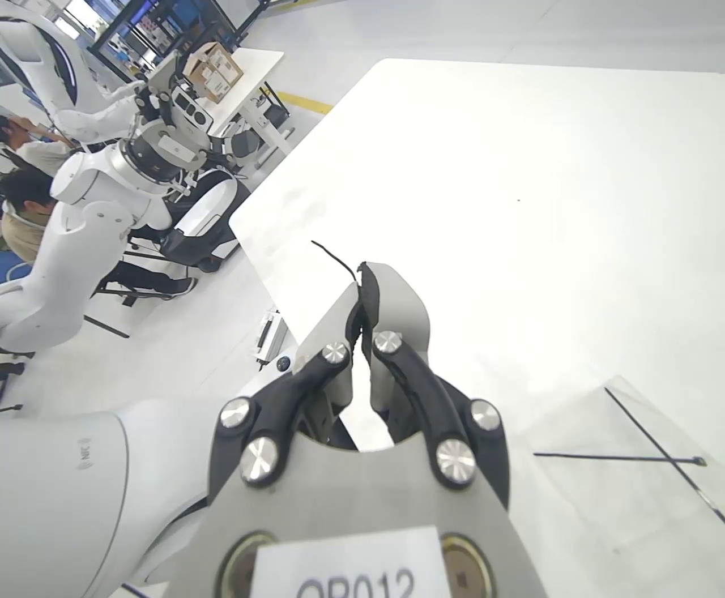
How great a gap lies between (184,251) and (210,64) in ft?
3.50

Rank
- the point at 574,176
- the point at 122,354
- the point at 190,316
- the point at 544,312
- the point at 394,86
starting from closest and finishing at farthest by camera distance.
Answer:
the point at 544,312 < the point at 574,176 < the point at 394,86 < the point at 190,316 < the point at 122,354

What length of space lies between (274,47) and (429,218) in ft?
12.90

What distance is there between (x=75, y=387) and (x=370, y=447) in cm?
345.3

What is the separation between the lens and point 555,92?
0.36 meters

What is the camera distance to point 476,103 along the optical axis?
16.65 inches

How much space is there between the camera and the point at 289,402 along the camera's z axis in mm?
72

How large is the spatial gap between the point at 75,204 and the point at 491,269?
56.8cm

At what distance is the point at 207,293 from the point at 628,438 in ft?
7.25

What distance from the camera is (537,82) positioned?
0.38 metres

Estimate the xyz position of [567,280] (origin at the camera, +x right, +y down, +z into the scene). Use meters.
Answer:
(0.211, -0.006, 0.270)

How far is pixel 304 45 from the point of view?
2578 mm

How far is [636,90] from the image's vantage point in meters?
0.31

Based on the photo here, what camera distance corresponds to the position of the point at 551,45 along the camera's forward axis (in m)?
1.15

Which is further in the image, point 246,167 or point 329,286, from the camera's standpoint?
point 246,167

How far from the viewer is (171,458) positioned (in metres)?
0.35

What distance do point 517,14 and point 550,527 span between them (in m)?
2.04

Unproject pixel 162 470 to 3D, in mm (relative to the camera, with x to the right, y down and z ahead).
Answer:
(-278, 250, 336)

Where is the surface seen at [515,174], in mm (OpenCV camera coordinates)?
(198, -150, 344)

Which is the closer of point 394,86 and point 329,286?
point 329,286

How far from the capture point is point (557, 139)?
334mm

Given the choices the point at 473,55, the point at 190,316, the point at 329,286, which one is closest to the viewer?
the point at 329,286

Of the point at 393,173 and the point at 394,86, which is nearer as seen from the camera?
the point at 393,173
